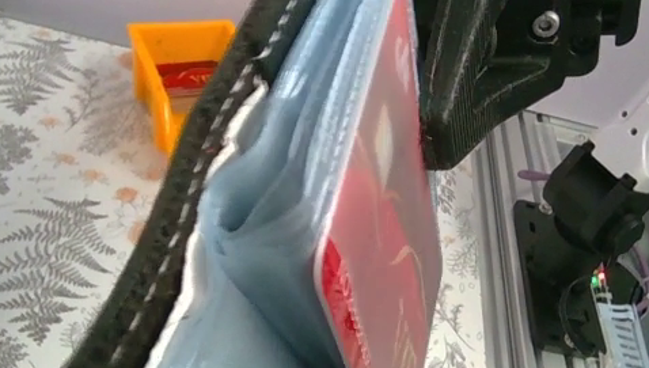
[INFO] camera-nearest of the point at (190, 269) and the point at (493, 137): the point at (190, 269)
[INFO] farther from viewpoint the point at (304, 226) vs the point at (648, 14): the point at (648, 14)
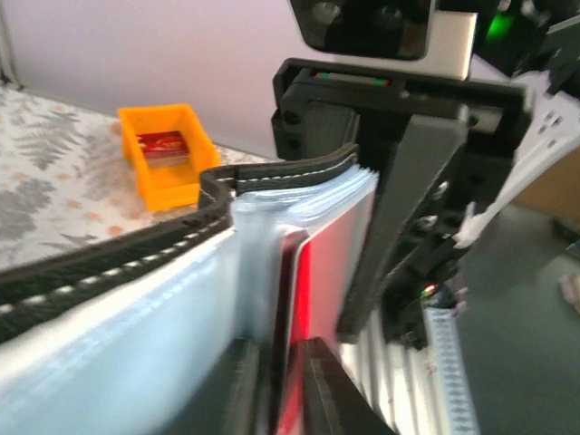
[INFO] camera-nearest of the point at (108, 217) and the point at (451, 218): the point at (451, 218)
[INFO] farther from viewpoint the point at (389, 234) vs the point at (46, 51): the point at (46, 51)
